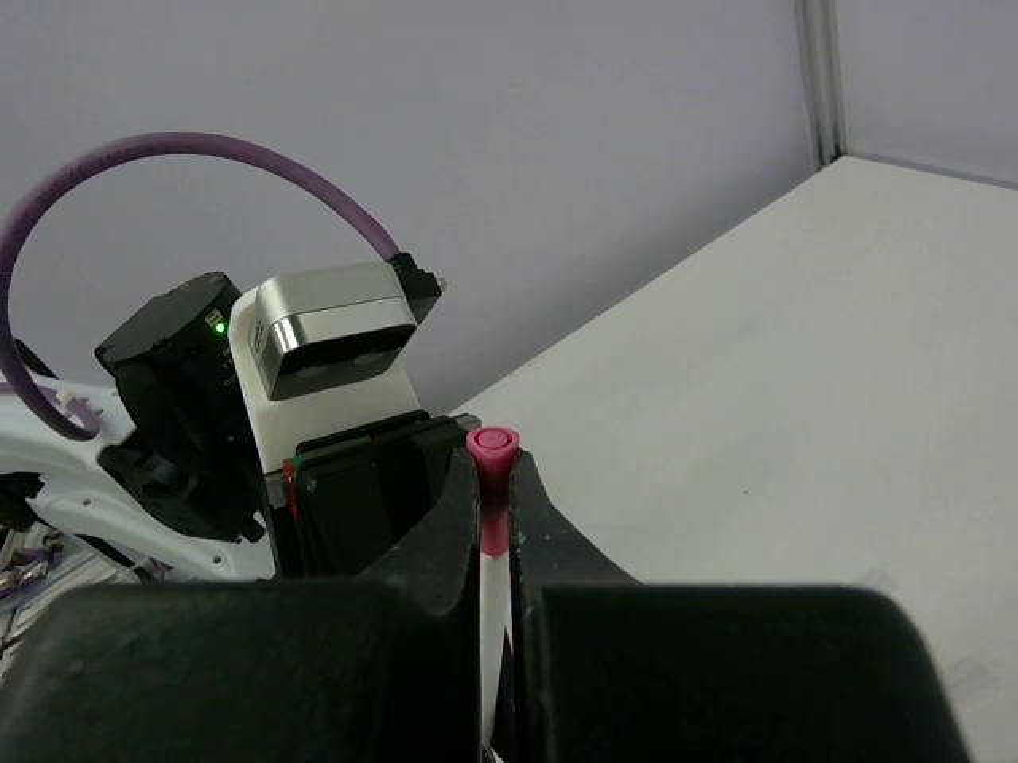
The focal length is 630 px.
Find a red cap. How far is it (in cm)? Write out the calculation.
Pixel: (493, 445)
Edges: (493, 428), (493, 555)
Size in pixels = 555 - 428 = 127 px
True size ≈ 2.9 cm
Distance = focal length · true size / size in pixels = 630 · 2.9 / 127 = 14.4 cm
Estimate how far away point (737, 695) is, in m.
0.03
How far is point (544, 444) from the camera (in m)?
0.64
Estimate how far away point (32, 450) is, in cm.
36.5
